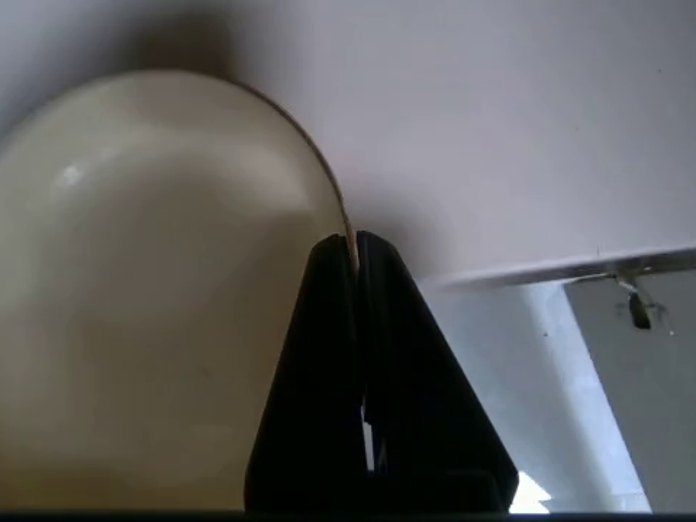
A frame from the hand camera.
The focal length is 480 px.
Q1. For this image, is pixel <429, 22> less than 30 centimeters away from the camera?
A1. Yes

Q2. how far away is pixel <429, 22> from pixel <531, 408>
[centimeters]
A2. About 47.1 centimeters

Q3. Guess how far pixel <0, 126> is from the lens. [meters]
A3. About 0.195 meters

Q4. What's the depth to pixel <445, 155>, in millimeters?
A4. About 180 millimeters

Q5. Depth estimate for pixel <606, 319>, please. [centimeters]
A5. About 39.4 centimeters

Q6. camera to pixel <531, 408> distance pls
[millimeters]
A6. About 539 millimeters

